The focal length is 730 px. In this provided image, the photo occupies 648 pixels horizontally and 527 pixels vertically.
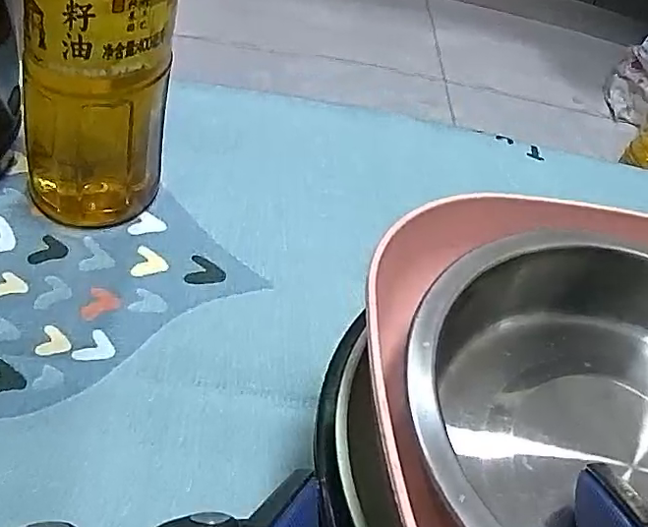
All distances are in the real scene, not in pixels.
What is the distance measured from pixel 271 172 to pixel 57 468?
16.0 cm

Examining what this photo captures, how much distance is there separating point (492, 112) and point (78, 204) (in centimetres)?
121.1

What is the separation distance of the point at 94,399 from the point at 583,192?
0.847ft

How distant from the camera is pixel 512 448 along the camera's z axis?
172 mm

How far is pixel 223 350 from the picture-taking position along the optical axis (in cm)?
25.3

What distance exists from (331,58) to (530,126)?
40.5cm

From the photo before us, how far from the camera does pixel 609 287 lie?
19.3 cm

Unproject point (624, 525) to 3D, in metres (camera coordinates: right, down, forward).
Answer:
(0.049, 0.043, 0.109)

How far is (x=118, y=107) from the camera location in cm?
24.6

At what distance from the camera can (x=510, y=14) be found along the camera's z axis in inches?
65.25

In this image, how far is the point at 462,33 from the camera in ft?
5.140

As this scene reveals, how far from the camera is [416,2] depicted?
161.6 cm

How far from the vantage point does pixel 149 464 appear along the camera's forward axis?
21.9 cm

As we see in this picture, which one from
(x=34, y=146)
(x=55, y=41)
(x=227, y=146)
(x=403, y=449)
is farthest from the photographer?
(x=227, y=146)

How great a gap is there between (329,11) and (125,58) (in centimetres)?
136.0

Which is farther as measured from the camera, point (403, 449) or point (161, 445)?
point (161, 445)

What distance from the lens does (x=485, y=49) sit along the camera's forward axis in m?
1.538

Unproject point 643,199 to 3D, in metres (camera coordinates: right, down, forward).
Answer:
(0.171, -0.037, 0.371)

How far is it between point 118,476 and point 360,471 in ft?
0.334

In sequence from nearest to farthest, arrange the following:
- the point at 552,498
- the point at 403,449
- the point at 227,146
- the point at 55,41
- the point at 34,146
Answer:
the point at 403,449, the point at 552,498, the point at 55,41, the point at 34,146, the point at 227,146

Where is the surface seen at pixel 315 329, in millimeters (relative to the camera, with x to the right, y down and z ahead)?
(-3, 24, 267)

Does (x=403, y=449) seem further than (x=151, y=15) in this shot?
No

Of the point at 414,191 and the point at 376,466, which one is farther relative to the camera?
the point at 414,191
